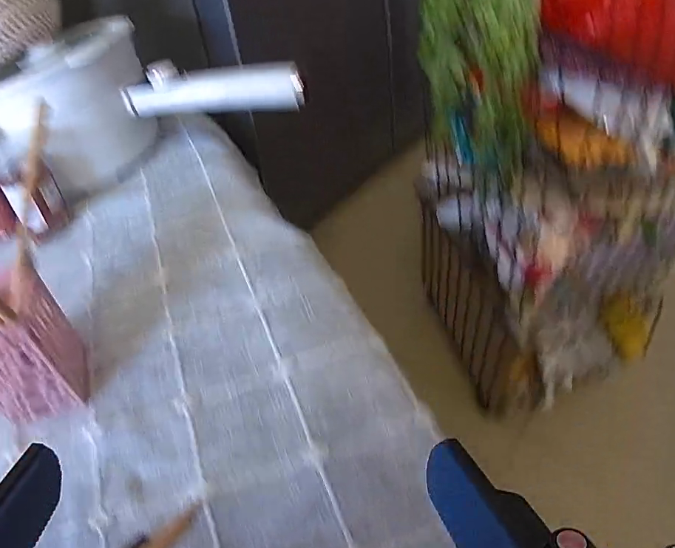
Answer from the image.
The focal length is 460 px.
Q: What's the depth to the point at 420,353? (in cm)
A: It's 71 cm away.
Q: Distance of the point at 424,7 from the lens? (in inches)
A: Depth: 12 in.
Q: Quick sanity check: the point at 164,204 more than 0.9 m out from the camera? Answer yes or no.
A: No
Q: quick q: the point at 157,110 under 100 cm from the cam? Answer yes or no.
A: Yes
